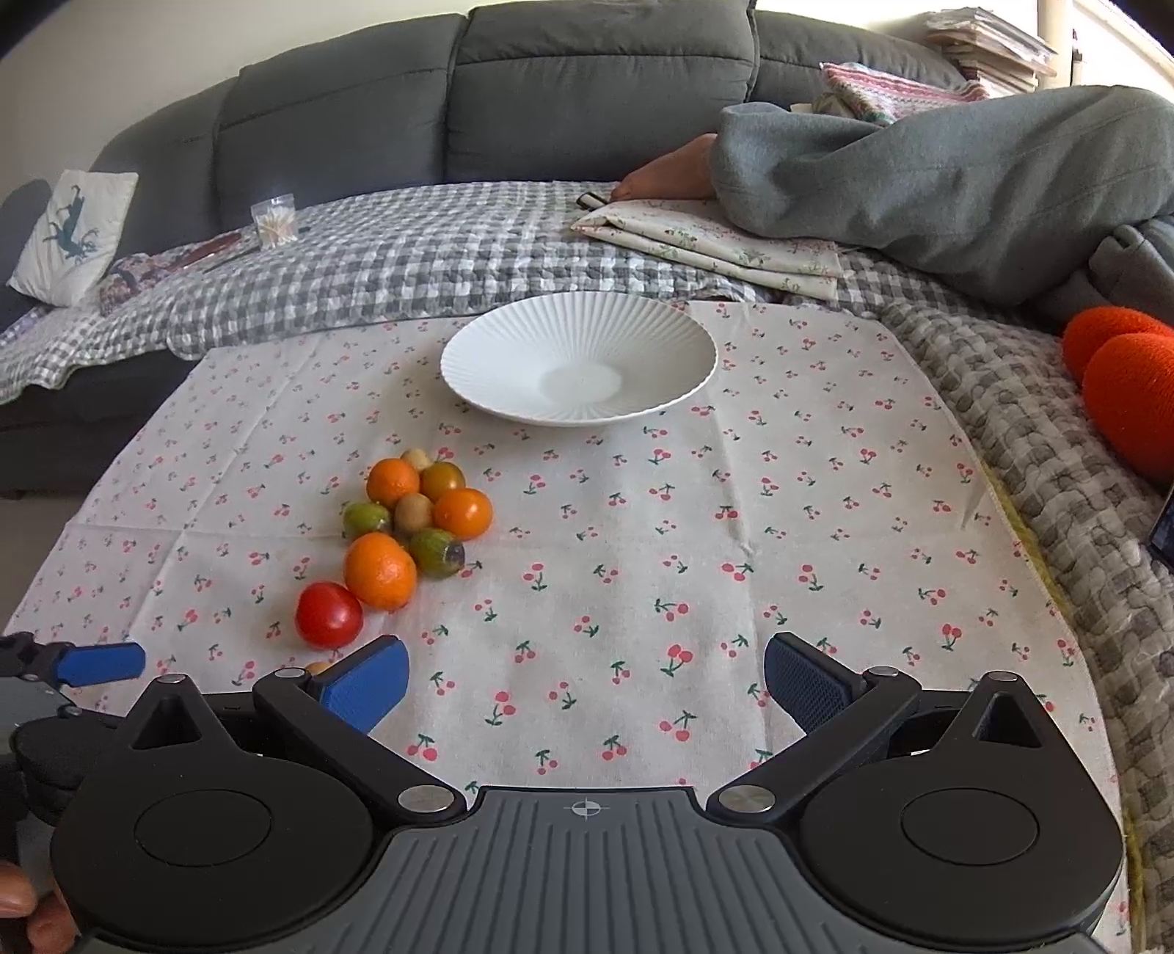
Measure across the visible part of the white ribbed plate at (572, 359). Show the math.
Physical span ≈ 21.6 cm
Opposite edges: (441, 359), (716, 359)
Span in pixels = 716 - 441 = 275 px
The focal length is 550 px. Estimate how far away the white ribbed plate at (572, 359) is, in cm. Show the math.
Depth = focal length * physical span / span in pixels = 550 * 21.6 / 275 = 43.2 cm
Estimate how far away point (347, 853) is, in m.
0.045
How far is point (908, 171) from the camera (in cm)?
44.9
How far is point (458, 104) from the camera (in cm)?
85.7
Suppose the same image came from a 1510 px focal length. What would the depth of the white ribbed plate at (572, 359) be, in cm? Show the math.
Depth = focal length * physical span / span in pixels = 1510 * 21.6 / 275 = 118.6 cm
